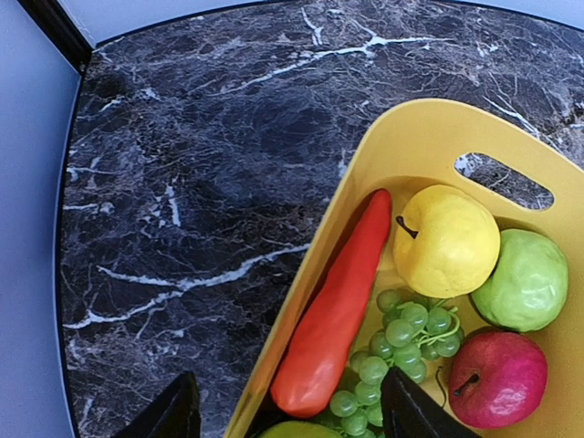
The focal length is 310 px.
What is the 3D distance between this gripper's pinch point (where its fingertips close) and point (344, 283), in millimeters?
119

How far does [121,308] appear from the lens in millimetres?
240

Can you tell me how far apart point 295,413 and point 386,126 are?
0.591 feet

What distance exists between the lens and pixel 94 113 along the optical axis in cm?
29.5

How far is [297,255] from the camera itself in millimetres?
244

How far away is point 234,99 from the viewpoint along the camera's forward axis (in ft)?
0.932

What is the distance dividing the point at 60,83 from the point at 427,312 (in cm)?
49.2

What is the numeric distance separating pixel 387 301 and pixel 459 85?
243 millimetres

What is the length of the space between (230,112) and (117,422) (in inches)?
12.12

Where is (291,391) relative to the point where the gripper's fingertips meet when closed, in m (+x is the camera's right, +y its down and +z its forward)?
(0.002, 0.054, 0.086)

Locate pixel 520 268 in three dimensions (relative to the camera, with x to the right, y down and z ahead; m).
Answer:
(0.154, 0.032, 0.162)

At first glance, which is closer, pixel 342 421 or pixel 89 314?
pixel 342 421

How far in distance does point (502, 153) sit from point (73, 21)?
504 millimetres

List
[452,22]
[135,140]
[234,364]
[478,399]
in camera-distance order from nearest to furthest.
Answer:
[478,399] < [234,364] < [135,140] < [452,22]

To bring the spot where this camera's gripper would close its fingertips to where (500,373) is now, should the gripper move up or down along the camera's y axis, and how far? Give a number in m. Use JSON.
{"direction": "down", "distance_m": 0.043}

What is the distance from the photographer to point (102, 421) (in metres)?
0.213

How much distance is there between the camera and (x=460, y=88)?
0.277m

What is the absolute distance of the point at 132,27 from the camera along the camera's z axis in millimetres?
344

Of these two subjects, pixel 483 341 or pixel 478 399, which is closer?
pixel 478 399

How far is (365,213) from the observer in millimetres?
225

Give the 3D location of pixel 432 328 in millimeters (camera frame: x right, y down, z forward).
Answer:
(102, 74, 191)

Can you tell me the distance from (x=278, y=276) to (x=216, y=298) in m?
0.053

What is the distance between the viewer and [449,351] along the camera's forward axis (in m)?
0.182

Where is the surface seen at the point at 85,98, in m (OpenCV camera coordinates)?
(-0.238, -0.146, 0.303)

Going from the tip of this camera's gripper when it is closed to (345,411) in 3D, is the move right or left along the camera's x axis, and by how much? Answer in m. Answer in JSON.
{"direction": "right", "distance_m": 0.037}

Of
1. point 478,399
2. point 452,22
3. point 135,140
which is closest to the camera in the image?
point 478,399

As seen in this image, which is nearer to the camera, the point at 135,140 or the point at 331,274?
the point at 331,274
